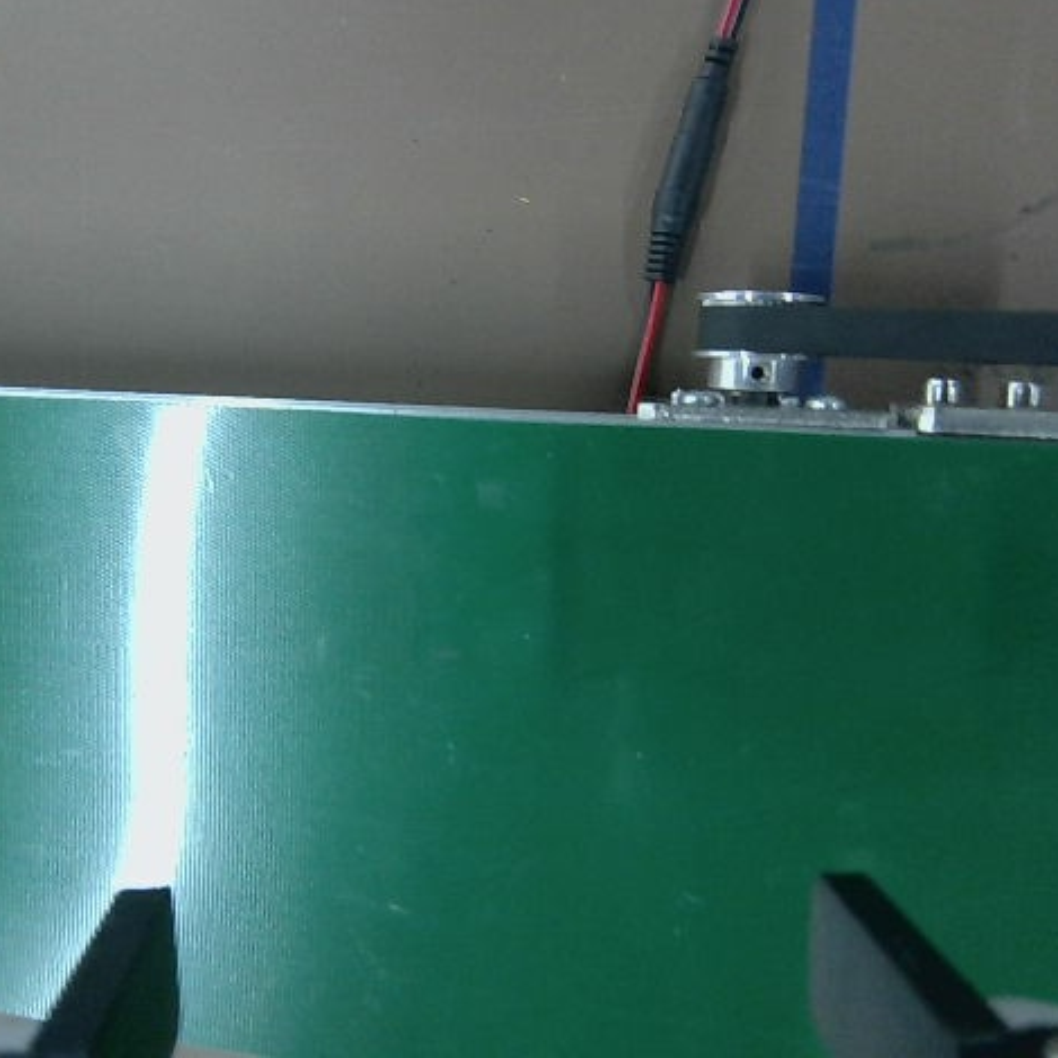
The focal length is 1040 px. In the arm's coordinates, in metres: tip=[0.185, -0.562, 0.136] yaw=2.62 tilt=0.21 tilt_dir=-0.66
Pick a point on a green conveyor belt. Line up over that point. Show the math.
Green conveyor belt: at (541, 698)
Spot straight below the gripper: (529, 768)
Offset right in the picture ≈ 0.003 m
Offset up in the picture ≈ 0.015 m
Picture right, in the arm's axes = (cos(yaw), sin(yaw)) = (cos(2.62), sin(2.62)) = (-0.867, 0.498)
Picture up, in the arm's axes = (-sin(yaw), cos(yaw)) = (-0.498, -0.867)
Move = offset right × picture right + offset up × picture up = 0.003 × (-0.867, 0.498) + 0.015 × (-0.498, -0.867) = (-0.010, -0.012) m
New position = tip + move = (0.185, -0.562) + (-0.010, -0.012) = (0.175, -0.574) m
Length of the move = √((-0.010)² + (-0.012)²) = 0.016 m
Already lined up (within 0.02 m)? 0.016 < 0.02, so yes
